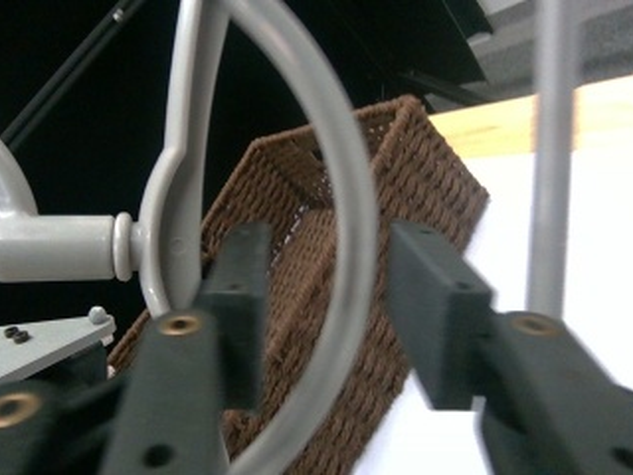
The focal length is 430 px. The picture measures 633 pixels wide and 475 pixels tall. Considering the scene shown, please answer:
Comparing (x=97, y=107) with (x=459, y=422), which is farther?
(x=97, y=107)

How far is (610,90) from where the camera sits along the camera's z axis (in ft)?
1.277

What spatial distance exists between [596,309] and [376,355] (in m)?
0.140

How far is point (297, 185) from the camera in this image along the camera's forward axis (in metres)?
0.556

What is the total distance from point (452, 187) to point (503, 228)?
0.053m

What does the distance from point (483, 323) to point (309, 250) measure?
1.463 ft

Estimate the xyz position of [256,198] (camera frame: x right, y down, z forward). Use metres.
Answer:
(-0.077, -0.049, 0.544)

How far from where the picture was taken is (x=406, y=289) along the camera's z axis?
0.092 metres

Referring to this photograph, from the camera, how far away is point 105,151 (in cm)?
85.1

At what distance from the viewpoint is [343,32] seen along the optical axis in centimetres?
126.5

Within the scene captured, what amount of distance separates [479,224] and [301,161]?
0.215 meters

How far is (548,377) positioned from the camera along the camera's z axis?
0.189 ft

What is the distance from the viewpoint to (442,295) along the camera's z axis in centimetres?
7.5

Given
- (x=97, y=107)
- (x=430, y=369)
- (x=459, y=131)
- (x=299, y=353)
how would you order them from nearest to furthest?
(x=430, y=369) < (x=299, y=353) < (x=459, y=131) < (x=97, y=107)

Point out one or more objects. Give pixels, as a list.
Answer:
- hanger (355,198)

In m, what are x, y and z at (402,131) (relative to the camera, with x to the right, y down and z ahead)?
(0.062, -0.077, 0.318)

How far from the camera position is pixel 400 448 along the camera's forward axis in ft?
0.992

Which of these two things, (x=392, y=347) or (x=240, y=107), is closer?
(x=392, y=347)
